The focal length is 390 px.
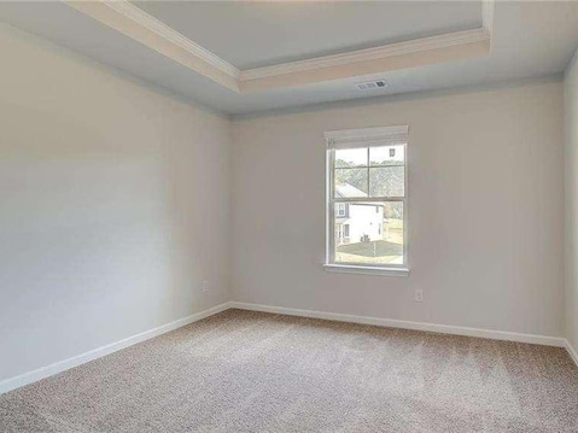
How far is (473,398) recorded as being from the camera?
2.37 metres

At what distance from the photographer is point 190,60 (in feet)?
10.9

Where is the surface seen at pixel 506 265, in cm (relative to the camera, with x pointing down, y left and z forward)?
(45, -200, 342)

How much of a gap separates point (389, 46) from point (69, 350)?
11.4 feet

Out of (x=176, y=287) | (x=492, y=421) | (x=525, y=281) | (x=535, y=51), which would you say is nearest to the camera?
(x=492, y=421)

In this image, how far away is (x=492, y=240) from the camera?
137 inches

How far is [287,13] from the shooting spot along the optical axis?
8.98 feet

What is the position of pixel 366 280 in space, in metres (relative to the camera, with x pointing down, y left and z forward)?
(0.68, -0.83, 4.07)

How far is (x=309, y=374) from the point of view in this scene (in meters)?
2.82

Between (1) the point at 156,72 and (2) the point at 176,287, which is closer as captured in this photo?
(1) the point at 156,72

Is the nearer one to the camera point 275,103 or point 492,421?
point 492,421

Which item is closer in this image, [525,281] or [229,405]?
[229,405]

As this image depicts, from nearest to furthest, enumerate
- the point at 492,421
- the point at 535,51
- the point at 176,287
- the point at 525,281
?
the point at 492,421 < the point at 535,51 < the point at 525,281 < the point at 176,287

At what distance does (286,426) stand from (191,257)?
96.2 inches

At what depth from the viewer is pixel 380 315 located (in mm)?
3984

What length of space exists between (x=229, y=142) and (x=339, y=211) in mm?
1615

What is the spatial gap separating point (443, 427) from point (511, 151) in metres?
2.48

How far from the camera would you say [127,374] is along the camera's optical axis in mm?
2898

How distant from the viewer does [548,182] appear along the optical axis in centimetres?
324

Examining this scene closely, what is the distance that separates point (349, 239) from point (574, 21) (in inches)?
107

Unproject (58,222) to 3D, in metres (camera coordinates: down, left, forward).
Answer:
(0.04, 1.67, 2.95)

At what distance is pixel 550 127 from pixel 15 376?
4517mm

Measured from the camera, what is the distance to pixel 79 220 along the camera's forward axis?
122 inches
